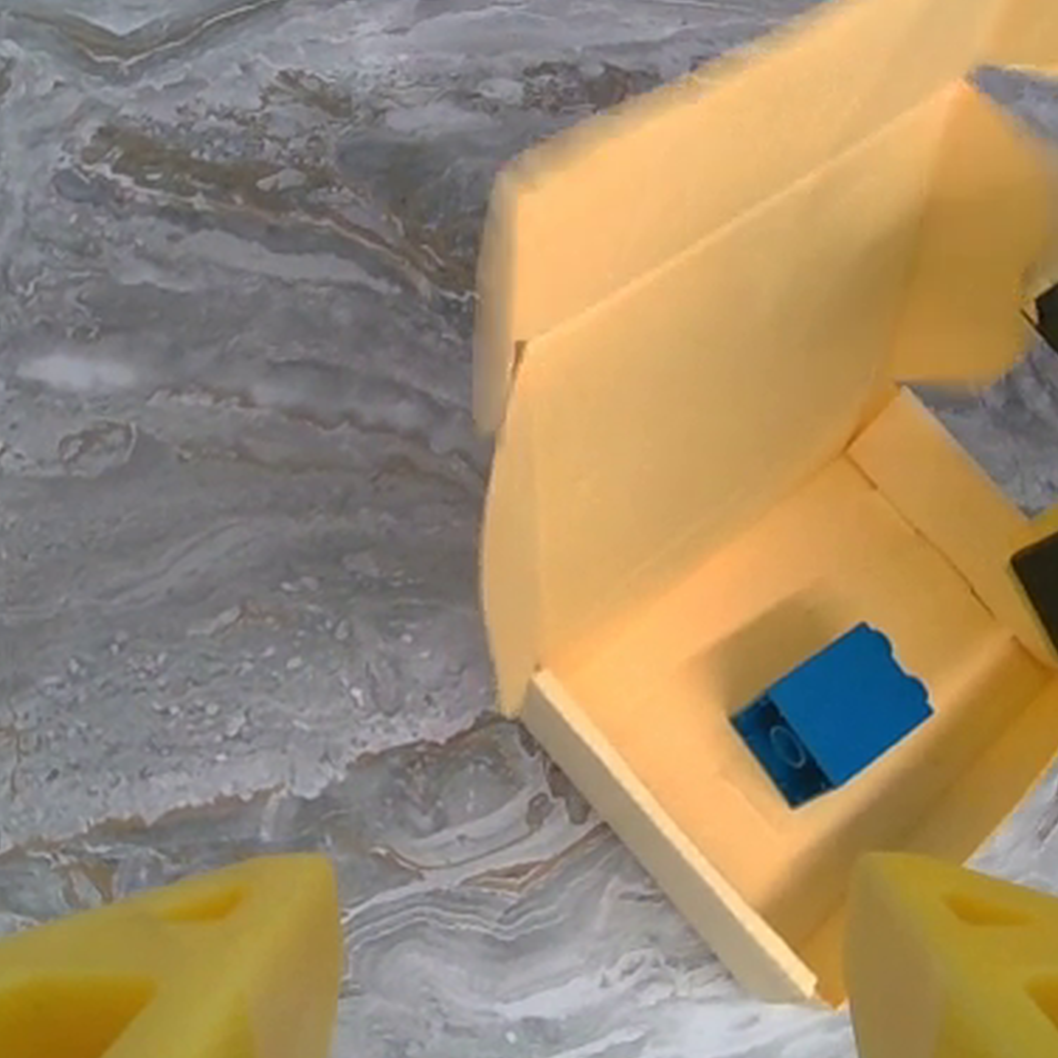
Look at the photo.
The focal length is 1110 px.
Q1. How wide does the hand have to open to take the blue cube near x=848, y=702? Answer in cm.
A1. Close to 3.2cm.

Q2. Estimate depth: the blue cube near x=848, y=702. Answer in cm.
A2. Looks like 30.5cm.

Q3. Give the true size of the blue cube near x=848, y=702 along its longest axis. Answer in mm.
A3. Looks like 48mm.

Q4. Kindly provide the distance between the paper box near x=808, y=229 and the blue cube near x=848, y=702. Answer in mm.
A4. Looks like 133mm.

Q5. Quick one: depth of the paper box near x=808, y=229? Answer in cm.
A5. Around 24.5cm.

